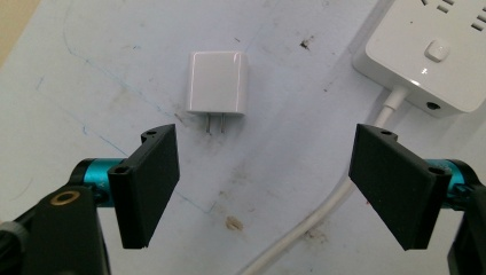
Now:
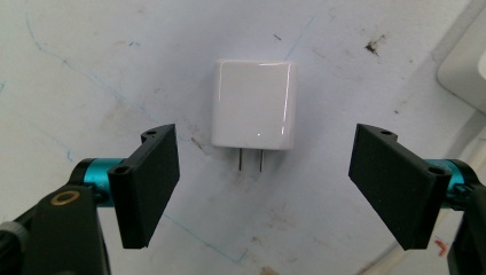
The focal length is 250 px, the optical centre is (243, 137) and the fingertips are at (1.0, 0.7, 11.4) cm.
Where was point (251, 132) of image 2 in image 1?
[214, 100]
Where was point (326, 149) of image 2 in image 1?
[274, 119]
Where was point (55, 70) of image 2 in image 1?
[80, 67]
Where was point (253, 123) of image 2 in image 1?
[216, 94]
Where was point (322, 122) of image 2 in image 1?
[271, 99]
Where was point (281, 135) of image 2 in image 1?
[234, 102]
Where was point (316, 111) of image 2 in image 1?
[267, 91]
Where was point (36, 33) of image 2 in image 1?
[68, 42]
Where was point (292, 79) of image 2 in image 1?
[243, 64]
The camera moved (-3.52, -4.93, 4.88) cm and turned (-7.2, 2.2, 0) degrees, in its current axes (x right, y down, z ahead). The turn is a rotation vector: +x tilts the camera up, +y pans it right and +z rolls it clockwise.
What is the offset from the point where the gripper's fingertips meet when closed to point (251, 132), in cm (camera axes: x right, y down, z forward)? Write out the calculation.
Same point in image 1: (214, 100)
Lens distortion: small
Corrected for the turn = (214, 100) rotated by (7.2, -2.2, 0) degrees = (203, 67)
Disparity in y = 67 - 132 = -65 px
Pixels from centre = 67 - 137 = -70 px
Depth = (focal length × move down - pixels from centre × move ahead) / disparity = (250 × (-4.93) - (-70) × 4.88) / (-65) = (-1232.5 - (-341.6)) / (-65) = -890.9 / (-65) = 13.7 cm
Right of the camera = (x - centre x) × depth / focal length = (251 - 243) × 13.7 / 250 = 0.4 cm
Down from the camera = (y - centre y) × depth / focal length = (132 - 137) × 13.7 / 250 = -0.3 cm
Offset = (right, down, depth) - fingertips = (0.4, -0.3, 13.7) - (1.0, 0.7, 11.4) = (-0.6, -1.0, 2.3) cm
Is that point where the fingertips would close? no
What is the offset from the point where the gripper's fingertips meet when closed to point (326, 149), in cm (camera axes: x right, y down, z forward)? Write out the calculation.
Same point in image 1: (274, 119)
Lens distortion: small
Corrected for the turn = (274, 119) rotated by (7.2, -2.2, 0) degrees = (265, 87)
Disparity in y = 87 - 149 = -62 px
Pixels from centre = 87 - 137 = -50 px
Depth = (focal length × move down - pixels from centre × move ahead) / disparity = (250 × (-4.93) - (-50) × 4.88) / (-62) = (-1232.5 - (-244)) / (-62) = -988.5 / (-62) = 15.9 cm
Right of the camera = (x - centre x) × depth / focal length = (326 - 243) × 15.9 / 250 = 5.3 cm
Down from the camera = (y - centre y) × depth / focal length = (149 - 137) × 15.9 / 250 = 0.8 cm
Offset = (right, down, depth) - fingertips = (5.3, 0.8, 15.9) - (1.0, 0.7, 11.4) = (4.3, 0.1, 4.5) cm
Is that point where the fingertips would close? no
